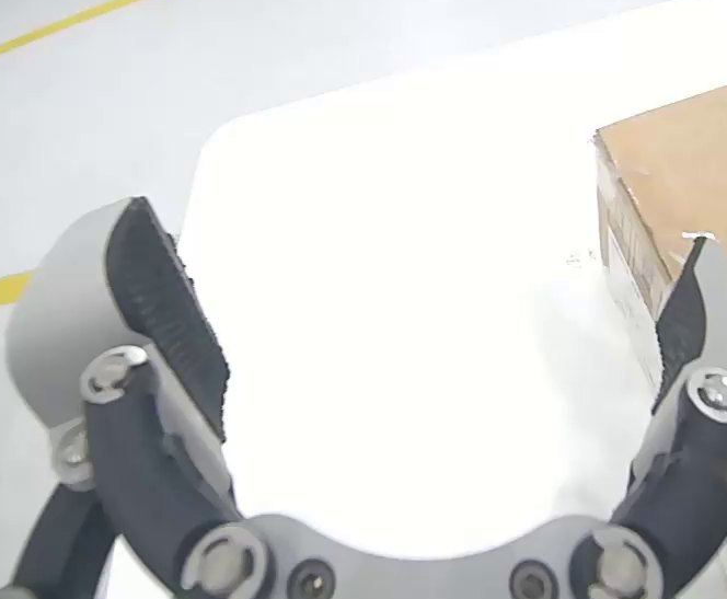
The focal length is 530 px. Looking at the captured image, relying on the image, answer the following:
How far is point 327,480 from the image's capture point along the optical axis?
1.393 feet

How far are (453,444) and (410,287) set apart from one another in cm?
13.6

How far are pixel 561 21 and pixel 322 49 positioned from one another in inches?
29.72

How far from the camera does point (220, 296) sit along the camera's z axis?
541mm

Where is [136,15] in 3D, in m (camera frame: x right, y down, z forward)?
(-0.968, -1.185, 2.143)

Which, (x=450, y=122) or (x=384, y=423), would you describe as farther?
(x=450, y=122)

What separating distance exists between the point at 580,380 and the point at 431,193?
22.0 centimetres

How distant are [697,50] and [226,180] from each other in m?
0.521

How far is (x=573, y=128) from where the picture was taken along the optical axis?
18.21 inches

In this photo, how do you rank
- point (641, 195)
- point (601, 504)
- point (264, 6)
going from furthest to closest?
point (264, 6) → point (601, 504) → point (641, 195)

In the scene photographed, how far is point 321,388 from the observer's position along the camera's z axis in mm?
457

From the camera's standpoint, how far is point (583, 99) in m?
0.470

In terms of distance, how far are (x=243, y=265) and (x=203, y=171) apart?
16.3cm

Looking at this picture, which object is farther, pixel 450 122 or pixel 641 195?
pixel 450 122

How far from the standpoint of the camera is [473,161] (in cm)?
49.1

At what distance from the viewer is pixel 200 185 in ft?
2.041

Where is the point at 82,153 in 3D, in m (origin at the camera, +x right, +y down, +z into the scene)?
(-0.963, -0.497, 1.835)

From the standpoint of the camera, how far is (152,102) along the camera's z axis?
1823mm

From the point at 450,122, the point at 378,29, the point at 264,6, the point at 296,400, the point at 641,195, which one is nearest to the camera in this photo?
the point at 641,195

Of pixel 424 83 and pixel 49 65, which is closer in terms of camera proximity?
pixel 424 83

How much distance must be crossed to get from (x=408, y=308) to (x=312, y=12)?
1.649 metres

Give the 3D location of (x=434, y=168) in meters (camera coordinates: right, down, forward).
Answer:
(0.069, -0.129, 0.506)

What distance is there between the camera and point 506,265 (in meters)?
0.435
